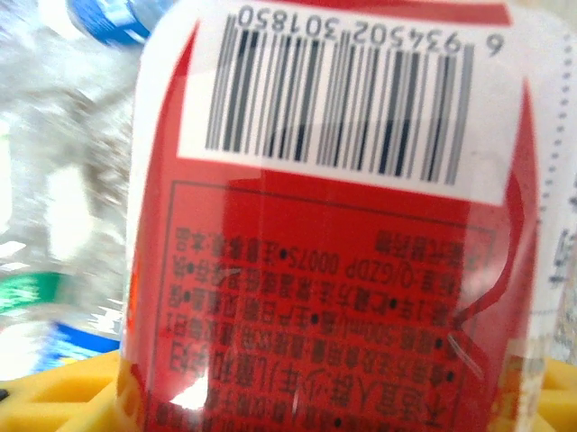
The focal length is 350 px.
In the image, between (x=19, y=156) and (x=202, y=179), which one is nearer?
(x=202, y=179)

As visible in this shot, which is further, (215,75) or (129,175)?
(129,175)

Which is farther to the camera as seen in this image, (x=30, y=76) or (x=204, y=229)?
(x=30, y=76)

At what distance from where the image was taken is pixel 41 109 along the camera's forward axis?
0.308 meters

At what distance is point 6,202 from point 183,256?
0.209 m

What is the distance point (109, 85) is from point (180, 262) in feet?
0.979

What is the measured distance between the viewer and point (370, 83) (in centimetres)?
4.9

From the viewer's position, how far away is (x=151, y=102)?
5.3 centimetres

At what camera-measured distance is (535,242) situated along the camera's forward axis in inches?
1.90

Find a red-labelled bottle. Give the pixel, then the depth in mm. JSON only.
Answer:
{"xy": [334, 270], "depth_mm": 50}

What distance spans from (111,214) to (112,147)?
5.7 centimetres

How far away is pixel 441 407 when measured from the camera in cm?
5.0

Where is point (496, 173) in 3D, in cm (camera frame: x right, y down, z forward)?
(2.8, -0.6, 4.8)

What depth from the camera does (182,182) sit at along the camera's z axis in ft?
0.170

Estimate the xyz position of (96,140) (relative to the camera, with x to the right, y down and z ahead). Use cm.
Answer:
(-15.1, -5.9, 27.3)

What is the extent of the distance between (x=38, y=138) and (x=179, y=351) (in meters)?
0.324

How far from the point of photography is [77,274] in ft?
0.709

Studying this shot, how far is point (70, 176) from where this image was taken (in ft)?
0.867
